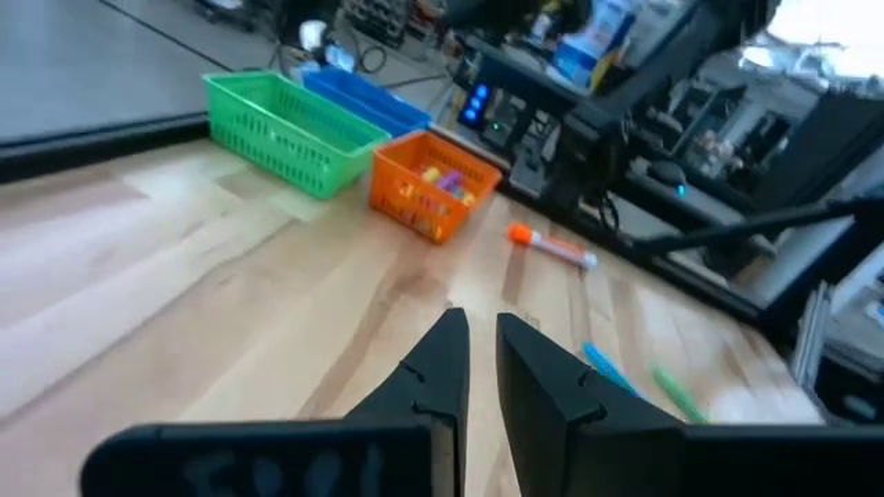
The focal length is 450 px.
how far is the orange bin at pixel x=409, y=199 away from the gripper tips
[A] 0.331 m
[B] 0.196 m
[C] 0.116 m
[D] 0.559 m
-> [A]
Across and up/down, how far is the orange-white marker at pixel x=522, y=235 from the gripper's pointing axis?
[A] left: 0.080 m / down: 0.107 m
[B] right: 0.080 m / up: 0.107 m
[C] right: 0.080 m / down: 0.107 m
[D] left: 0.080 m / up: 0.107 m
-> [C]
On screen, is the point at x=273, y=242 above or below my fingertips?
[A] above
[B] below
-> [A]
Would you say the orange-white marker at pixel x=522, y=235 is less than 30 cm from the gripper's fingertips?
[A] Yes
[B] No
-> [B]
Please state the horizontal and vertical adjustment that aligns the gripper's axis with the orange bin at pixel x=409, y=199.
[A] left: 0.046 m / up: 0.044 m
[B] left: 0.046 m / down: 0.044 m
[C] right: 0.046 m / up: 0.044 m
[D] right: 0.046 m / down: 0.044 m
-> [B]
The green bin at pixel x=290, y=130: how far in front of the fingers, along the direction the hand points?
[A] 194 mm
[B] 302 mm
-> [B]
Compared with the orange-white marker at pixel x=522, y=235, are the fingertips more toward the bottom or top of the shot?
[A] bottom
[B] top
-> [A]
